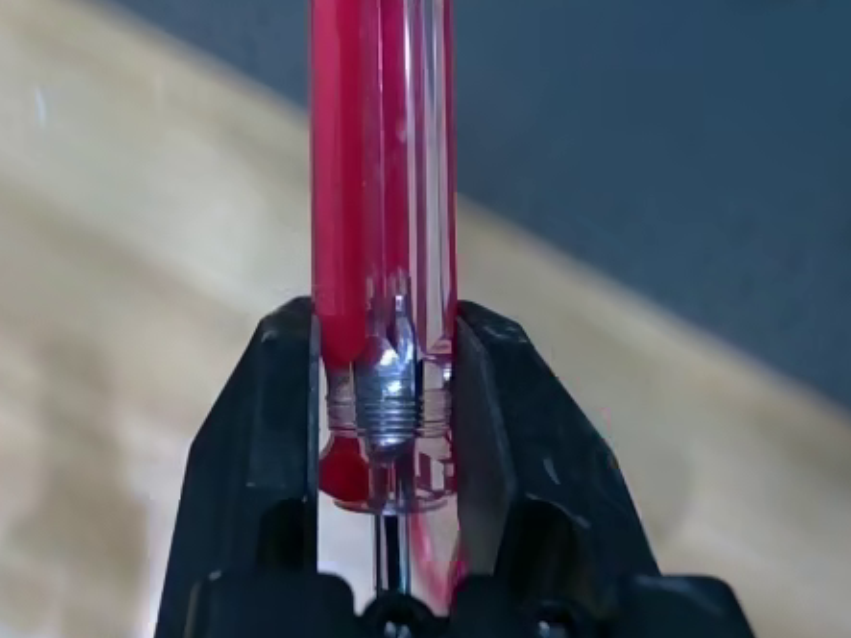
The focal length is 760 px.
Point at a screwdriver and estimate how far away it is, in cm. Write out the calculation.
Pixel: (383, 227)
Edge pixels: (311, 273), (456, 272)
Size in pixels = sqrt((456 - 311)^2 + (273 - 272)^2) = 145 px
True size ≈ 2.3 cm
Distance from the camera = focal length * true size / size in pixels = 760 * 2.3 / 145 = 12.1 cm
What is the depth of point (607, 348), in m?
0.340
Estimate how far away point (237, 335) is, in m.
0.290
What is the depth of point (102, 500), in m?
0.250
